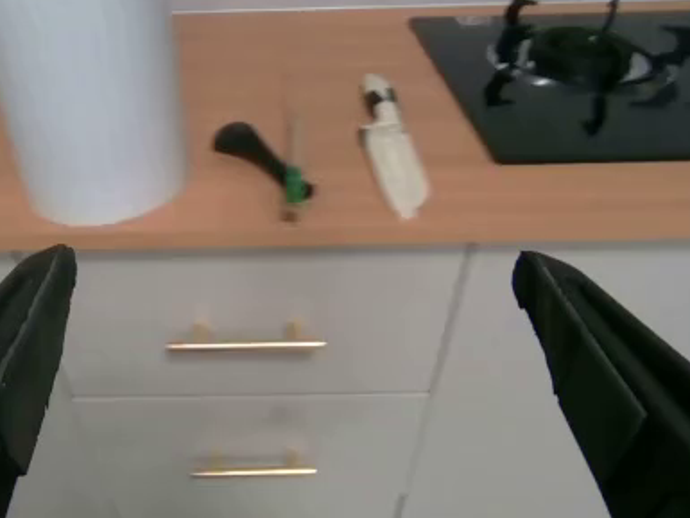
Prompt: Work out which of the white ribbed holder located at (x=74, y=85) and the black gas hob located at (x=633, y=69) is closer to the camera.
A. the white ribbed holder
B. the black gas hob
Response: A

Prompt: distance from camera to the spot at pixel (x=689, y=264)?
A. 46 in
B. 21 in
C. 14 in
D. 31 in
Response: B

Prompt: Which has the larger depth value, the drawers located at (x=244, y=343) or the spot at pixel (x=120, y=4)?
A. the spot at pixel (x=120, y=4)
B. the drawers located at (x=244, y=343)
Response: B

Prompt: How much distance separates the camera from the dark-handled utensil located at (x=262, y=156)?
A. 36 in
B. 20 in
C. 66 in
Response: B

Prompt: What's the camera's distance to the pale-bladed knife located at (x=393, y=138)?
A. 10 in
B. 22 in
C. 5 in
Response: B

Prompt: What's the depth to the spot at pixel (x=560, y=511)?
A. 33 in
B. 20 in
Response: A

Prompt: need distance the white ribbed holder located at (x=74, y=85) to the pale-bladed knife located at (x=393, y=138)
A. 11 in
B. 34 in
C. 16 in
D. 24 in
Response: A

